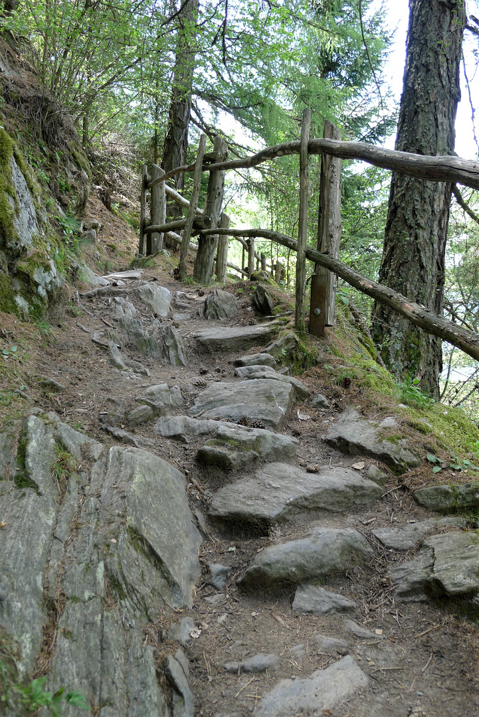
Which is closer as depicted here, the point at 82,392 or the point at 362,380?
the point at 82,392

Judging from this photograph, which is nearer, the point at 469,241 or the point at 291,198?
the point at 469,241

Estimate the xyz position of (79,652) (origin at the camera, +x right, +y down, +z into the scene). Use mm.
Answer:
(-596, 1097, 1620)

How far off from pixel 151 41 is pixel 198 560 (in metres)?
8.30

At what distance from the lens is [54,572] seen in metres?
1.79

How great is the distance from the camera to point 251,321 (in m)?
5.41

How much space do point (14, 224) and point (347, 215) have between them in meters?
8.26

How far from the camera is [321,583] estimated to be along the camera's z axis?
223 centimetres

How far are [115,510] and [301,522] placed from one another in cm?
109

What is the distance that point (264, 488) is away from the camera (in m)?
2.71

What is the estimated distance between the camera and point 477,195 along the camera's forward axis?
6621 mm

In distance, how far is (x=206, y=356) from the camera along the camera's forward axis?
15.7 feet

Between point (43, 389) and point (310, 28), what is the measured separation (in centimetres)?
1092

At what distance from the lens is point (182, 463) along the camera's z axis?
9.50 feet

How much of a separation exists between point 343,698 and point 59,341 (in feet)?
10.8

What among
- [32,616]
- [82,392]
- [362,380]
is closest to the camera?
[32,616]

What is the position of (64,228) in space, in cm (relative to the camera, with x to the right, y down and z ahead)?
(-213, -158, 528)

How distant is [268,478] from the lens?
9.19 feet

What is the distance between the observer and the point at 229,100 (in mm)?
10250

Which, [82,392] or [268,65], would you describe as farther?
[268,65]

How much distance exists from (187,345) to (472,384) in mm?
6427

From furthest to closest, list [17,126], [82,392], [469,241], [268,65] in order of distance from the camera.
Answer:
[268,65]
[469,241]
[17,126]
[82,392]

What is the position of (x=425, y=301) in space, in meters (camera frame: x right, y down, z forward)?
(2.06, -0.64, 4.81)
